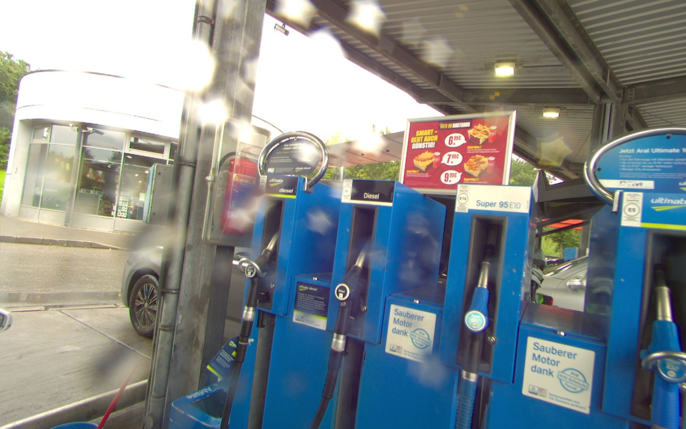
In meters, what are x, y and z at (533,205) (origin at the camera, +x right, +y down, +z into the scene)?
(0.71, -0.07, 1.31)

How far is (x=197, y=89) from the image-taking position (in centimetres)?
202

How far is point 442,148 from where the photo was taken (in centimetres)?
135

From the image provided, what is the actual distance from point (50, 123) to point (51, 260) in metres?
9.00

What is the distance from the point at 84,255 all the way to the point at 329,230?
9.32 m

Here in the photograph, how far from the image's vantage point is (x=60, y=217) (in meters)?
13.0

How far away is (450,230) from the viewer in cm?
157

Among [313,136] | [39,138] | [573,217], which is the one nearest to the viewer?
[313,136]

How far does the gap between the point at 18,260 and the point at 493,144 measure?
917 cm

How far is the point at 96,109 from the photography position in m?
12.6

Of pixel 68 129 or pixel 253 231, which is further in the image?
pixel 68 129

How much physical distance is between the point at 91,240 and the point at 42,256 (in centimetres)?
228

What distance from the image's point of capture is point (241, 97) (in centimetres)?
192

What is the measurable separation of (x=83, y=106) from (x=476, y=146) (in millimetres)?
15440

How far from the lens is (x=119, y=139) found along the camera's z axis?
14.7m

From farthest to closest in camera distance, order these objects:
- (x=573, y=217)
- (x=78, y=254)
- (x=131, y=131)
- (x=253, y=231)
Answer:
(x=131, y=131) > (x=78, y=254) > (x=573, y=217) > (x=253, y=231)

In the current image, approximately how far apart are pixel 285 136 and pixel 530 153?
0.93m

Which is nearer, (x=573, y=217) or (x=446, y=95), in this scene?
(x=446, y=95)

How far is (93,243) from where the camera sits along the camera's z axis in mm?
9569

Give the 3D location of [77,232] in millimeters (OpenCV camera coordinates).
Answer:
(-8558, 253, 11304)

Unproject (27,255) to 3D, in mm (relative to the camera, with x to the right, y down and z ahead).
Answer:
(-6766, 646, 7529)

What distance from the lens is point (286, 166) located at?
4.78 ft

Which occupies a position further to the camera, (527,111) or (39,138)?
(39,138)
